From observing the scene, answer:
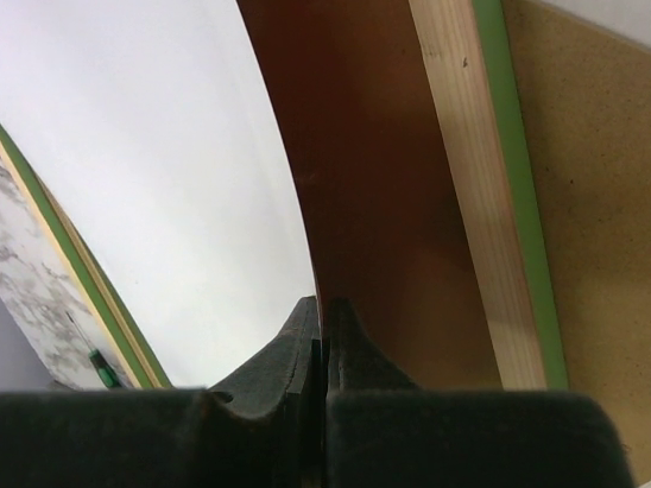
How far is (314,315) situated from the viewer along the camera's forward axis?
122 millimetres

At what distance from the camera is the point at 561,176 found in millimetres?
128

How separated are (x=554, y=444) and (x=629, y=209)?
115 millimetres

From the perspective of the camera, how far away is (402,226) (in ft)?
0.453

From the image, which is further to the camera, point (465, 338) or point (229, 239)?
point (229, 239)

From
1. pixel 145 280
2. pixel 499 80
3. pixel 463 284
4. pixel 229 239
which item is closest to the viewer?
pixel 499 80

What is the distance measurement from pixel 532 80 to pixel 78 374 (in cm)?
63.3

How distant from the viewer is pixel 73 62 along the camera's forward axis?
25.5 centimetres

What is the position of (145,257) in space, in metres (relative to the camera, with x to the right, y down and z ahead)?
(-0.119, 0.009, 0.313)

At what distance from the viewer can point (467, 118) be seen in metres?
0.118

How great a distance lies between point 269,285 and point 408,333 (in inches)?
4.34

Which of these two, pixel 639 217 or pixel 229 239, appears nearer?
pixel 639 217

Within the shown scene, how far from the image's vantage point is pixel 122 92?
24.1cm

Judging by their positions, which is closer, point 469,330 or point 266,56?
point 266,56

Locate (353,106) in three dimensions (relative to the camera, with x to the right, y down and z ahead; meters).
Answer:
(0.008, -0.038, 0.129)

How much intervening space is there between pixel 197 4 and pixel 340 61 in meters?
0.088

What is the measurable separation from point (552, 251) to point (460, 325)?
37mm

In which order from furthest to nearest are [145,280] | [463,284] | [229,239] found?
[145,280], [229,239], [463,284]

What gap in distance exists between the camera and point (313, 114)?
0.130 meters

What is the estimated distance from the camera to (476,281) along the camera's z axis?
14.2 cm

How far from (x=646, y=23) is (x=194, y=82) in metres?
0.167

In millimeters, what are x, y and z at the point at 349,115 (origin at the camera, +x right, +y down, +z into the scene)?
(7, -36, 130)

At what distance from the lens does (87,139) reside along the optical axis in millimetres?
285
